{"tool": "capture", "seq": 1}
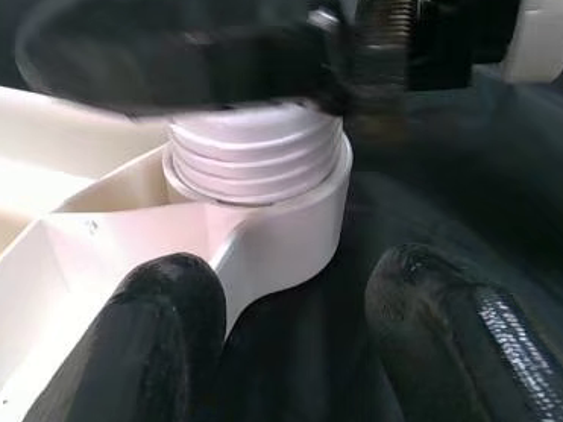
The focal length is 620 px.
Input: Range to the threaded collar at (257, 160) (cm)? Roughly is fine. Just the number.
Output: 15
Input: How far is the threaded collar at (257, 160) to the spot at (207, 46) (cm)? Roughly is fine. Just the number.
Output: 6
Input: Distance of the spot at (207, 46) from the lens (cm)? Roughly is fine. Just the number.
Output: 10
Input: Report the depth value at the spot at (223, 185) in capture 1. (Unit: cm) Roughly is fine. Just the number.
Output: 16
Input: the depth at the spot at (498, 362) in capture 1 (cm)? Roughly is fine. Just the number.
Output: 7
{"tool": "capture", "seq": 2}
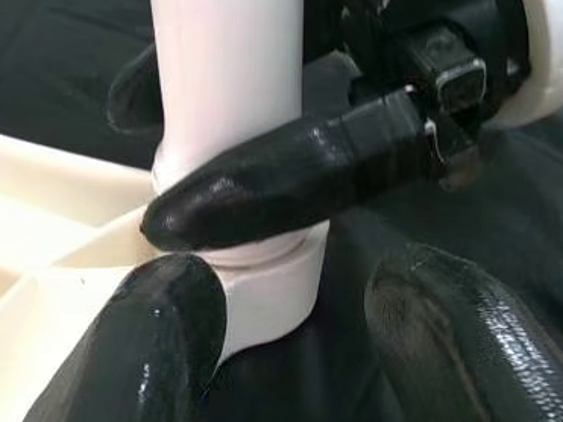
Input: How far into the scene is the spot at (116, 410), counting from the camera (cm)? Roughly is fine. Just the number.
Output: 6
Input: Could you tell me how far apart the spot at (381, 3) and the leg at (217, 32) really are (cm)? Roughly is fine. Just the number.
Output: 4
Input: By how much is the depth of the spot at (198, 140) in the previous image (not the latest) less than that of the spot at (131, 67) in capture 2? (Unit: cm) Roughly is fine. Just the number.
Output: 4
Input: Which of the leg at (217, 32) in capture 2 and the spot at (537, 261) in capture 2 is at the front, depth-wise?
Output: leg at (217, 32) in capture 2
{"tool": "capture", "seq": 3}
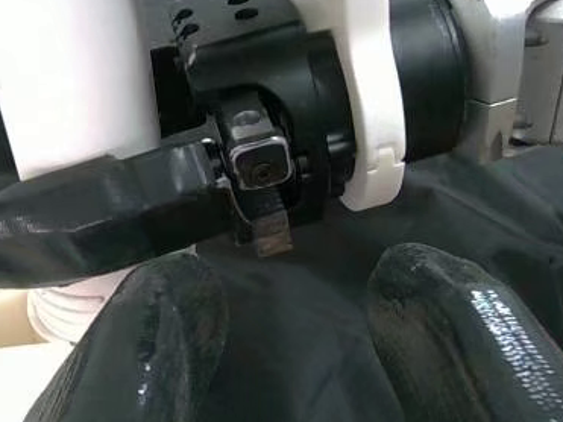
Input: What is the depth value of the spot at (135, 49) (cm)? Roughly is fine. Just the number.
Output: 13
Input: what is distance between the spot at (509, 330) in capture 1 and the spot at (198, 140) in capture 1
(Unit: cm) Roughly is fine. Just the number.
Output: 10
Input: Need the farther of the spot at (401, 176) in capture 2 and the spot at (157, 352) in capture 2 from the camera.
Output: spot at (401, 176) in capture 2
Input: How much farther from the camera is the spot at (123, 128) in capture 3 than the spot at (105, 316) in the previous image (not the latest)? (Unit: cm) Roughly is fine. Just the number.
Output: 6
